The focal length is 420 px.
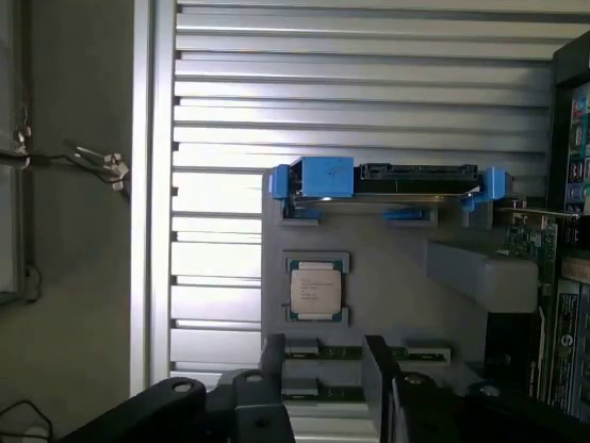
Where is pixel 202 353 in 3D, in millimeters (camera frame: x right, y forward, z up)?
(-83, 375, -119)

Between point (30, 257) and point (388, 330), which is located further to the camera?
point (30, 257)

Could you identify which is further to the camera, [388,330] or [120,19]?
[120,19]

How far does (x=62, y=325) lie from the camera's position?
47.44 inches

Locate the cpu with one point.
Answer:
[314, 288]

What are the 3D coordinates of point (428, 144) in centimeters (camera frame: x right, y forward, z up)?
(11.6, 36.7, 6.7)

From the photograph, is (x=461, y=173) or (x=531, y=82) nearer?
(x=461, y=173)

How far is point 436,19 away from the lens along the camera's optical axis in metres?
0.364

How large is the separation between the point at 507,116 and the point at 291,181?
24.8 centimetres

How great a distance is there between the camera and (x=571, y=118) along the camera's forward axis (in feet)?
1.128

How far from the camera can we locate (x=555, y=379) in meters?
0.359

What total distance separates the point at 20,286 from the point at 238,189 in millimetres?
1054

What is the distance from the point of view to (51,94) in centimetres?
116.2

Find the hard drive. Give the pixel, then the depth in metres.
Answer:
[396,181], 0.215 metres

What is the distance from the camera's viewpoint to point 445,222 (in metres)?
0.361

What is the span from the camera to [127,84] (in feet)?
3.798

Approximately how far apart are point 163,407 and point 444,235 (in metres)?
0.315

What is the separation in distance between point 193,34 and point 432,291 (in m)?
0.306

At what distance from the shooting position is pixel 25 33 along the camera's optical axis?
115.9 centimetres
